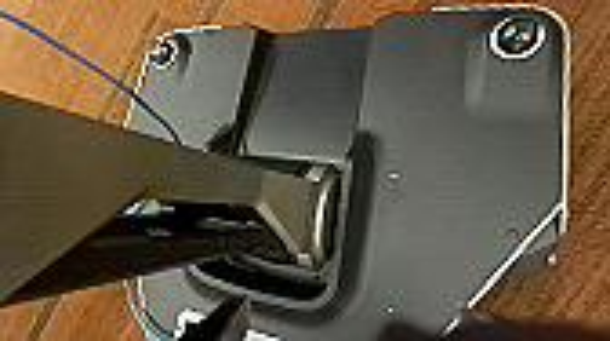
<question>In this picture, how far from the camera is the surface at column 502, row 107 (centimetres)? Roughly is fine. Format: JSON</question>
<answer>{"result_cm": 37}</answer>
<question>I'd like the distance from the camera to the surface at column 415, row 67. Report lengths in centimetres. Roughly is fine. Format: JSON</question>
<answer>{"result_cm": 42}</answer>
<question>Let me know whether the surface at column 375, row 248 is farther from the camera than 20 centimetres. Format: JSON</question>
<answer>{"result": true}</answer>
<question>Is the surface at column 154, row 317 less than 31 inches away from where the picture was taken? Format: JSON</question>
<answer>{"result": true}</answer>
